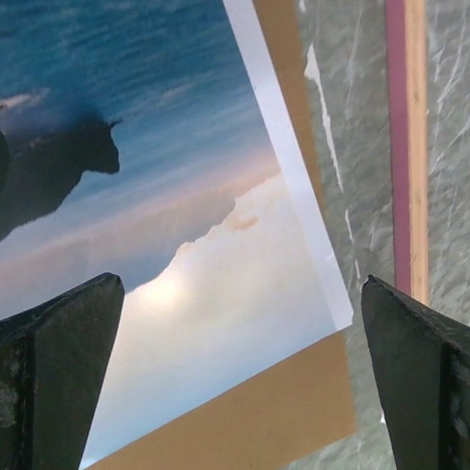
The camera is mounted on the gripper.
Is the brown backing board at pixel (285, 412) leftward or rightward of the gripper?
Right
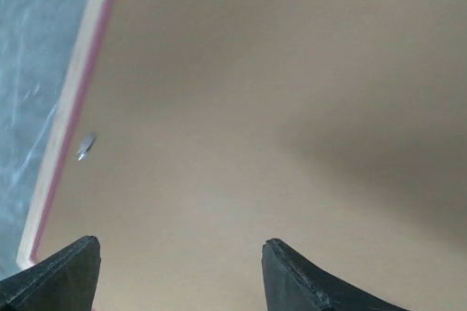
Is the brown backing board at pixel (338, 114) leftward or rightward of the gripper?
Right
